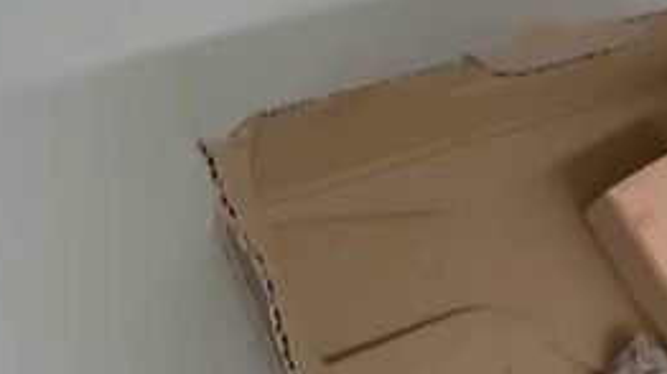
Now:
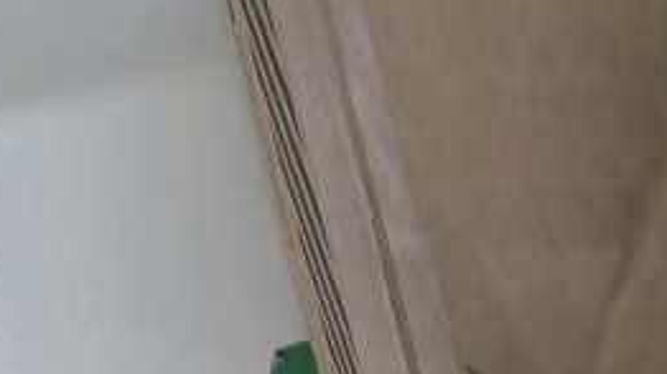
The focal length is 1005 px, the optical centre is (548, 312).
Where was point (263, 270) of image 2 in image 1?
out of view
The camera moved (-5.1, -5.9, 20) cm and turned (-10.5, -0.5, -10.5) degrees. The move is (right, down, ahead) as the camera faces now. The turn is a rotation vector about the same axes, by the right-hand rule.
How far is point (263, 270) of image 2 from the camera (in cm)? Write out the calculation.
In image 1: out of view, so can't triangulate
Estimated depth ~ 20.5 cm
